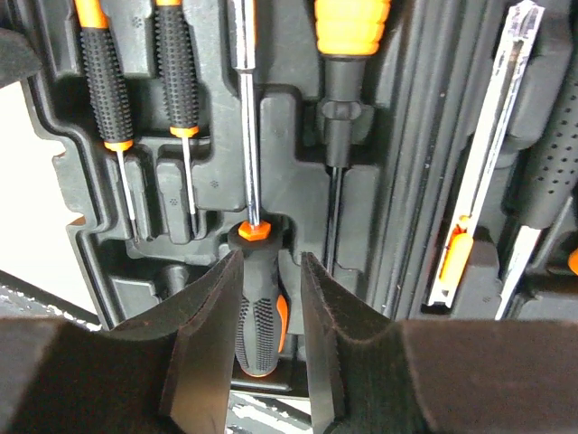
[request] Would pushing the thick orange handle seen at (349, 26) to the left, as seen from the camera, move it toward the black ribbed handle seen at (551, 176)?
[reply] no
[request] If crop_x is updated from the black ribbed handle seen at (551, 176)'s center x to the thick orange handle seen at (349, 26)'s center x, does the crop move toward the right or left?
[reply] left
